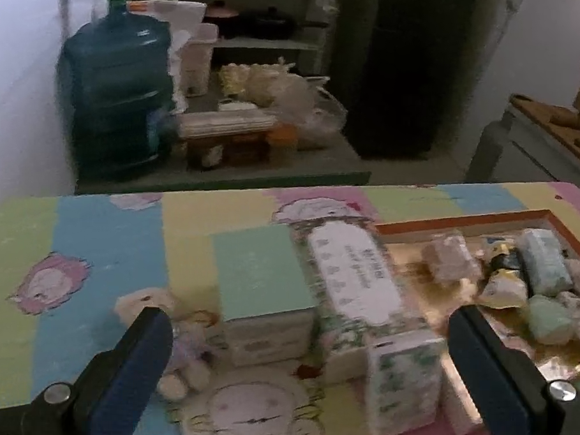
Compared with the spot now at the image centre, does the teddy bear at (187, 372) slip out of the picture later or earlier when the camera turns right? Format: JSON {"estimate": "earlier"}
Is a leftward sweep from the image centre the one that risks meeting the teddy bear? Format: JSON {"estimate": "yes"}
